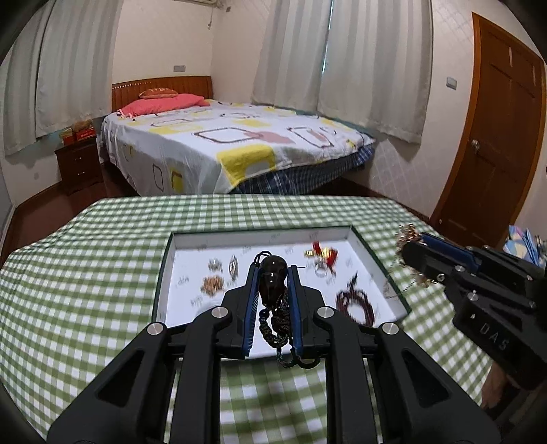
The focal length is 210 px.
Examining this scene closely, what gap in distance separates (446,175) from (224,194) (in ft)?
5.407

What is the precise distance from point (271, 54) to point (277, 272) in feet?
7.296

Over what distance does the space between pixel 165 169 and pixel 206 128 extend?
0.266 meters

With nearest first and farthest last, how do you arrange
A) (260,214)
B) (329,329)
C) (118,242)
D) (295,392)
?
(329,329), (295,392), (118,242), (260,214)

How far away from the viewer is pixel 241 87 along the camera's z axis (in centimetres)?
209.9

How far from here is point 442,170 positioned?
1.220 metres

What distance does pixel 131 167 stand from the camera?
102.9 cm

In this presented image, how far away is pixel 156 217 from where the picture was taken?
428mm

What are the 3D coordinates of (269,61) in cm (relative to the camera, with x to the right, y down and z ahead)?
(-4.6, -157.2, 165.5)

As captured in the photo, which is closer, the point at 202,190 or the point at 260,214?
the point at 260,214

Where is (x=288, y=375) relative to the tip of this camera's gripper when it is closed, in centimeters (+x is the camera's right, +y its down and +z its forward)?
(1.6, 13.9, 5.7)

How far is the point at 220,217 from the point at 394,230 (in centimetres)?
41.2

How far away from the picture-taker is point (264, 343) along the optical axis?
0.219 meters

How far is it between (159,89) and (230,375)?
2.356 metres

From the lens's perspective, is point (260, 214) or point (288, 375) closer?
point (288, 375)

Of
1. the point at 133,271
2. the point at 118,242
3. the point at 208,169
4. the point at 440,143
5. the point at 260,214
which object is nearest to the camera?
the point at 133,271

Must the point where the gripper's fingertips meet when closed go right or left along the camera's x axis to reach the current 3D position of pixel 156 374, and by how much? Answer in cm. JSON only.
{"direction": "left", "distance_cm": 3.8}

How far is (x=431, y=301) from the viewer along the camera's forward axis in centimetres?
27.8

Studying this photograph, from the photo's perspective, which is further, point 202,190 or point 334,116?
point 334,116

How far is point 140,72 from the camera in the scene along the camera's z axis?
156.5 cm

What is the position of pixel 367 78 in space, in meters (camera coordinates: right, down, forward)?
(0.713, -1.081, 1.215)

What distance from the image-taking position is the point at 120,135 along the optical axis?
42.43 inches

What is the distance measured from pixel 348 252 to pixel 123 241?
0.429 meters

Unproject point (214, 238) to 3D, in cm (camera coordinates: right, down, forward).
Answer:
(-9.8, 3.0, 33.8)

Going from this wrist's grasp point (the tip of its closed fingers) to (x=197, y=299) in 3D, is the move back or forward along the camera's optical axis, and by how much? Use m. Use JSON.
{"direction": "forward", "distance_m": 0.129}

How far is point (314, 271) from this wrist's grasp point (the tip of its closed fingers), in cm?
21.2

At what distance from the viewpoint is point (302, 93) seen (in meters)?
1.607
